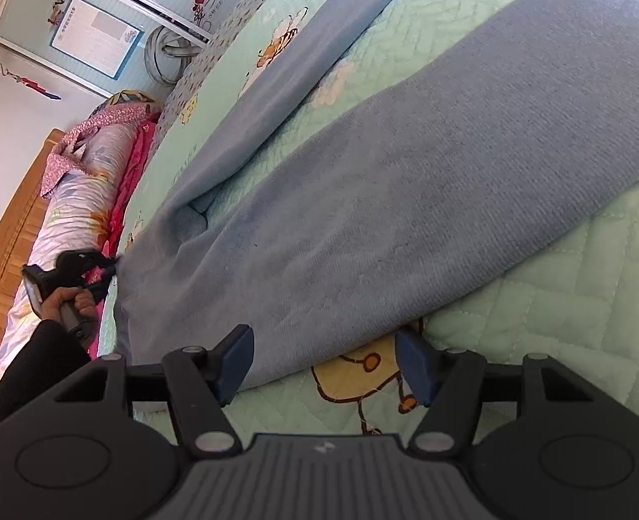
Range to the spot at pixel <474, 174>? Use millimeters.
The depth is 148 mm.
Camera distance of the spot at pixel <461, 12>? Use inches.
7.7 in.
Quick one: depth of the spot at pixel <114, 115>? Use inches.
49.2 in, roughly.
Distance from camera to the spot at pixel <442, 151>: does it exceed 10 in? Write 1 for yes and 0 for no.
0
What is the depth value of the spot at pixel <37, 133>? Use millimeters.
Depth: 1517 mm.
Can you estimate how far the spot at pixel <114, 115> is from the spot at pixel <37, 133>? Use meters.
Looks like 0.777 m.
